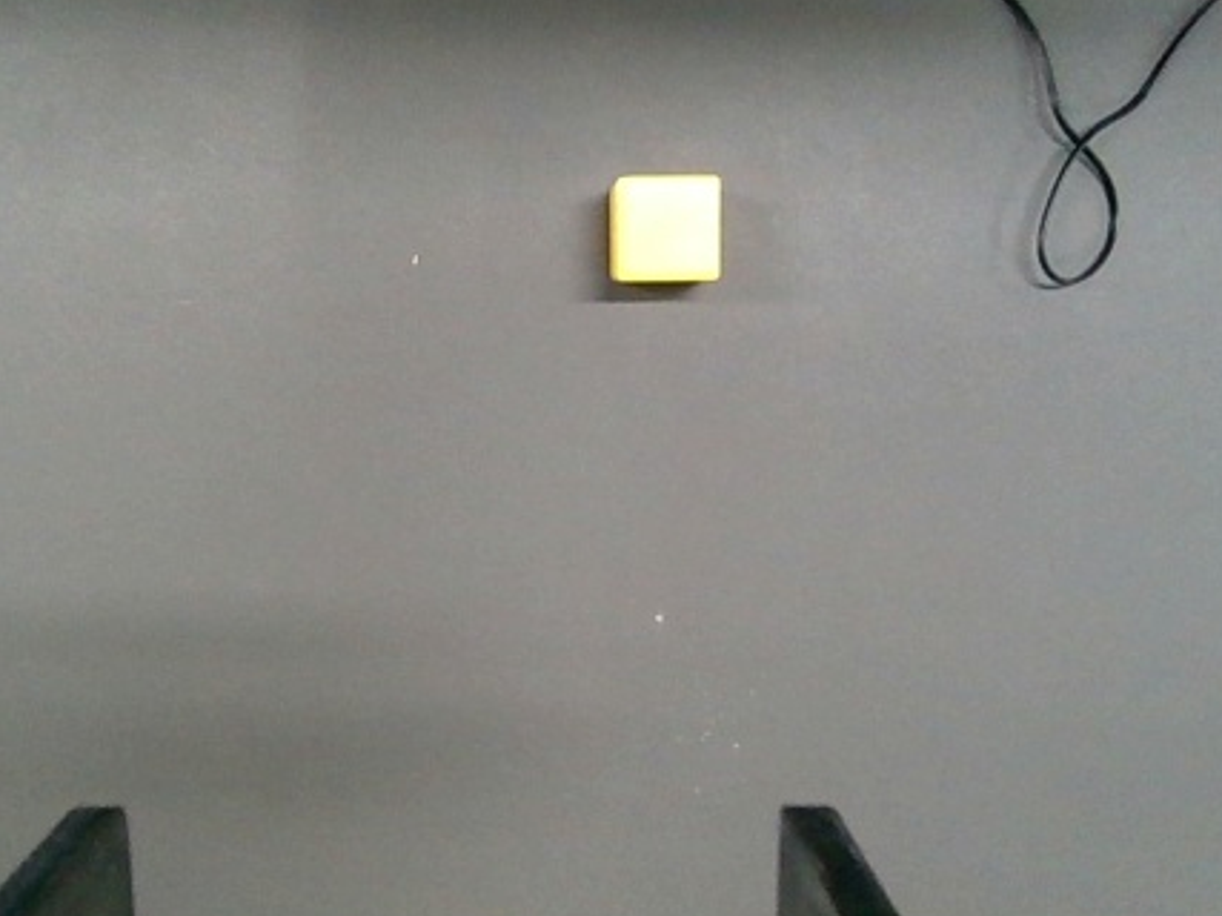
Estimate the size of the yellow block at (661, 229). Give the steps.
Actual span: about 5.3 cm
Edge pixels: (611, 229), (719, 229)
Apparent span = 719 - 611 = 108 px
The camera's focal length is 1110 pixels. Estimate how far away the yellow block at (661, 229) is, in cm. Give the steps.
Distance from the camera = focal length * actual span / apparent span = 1110 * 5.3 / 108 = 54.5 cm
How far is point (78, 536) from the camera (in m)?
0.617
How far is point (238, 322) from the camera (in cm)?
60.0
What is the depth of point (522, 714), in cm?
62.5
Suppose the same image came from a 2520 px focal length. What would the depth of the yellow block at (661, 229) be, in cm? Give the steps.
Distance from the camera = focal length * actual span / apparent span = 2520 * 5.3 / 108 = 123.7 cm
